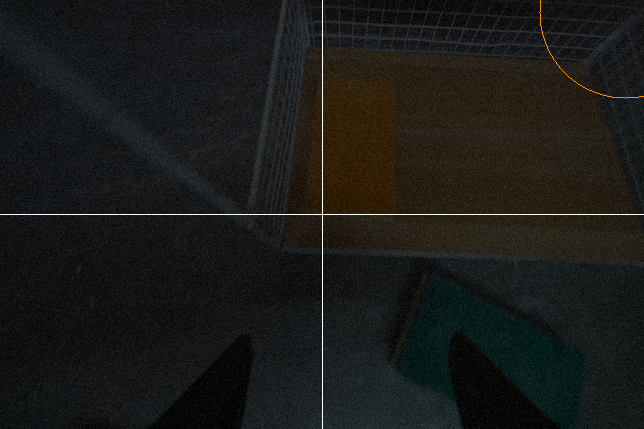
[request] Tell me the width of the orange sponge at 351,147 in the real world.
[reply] about 6.7 cm
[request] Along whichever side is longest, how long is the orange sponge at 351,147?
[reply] about 11.7 cm
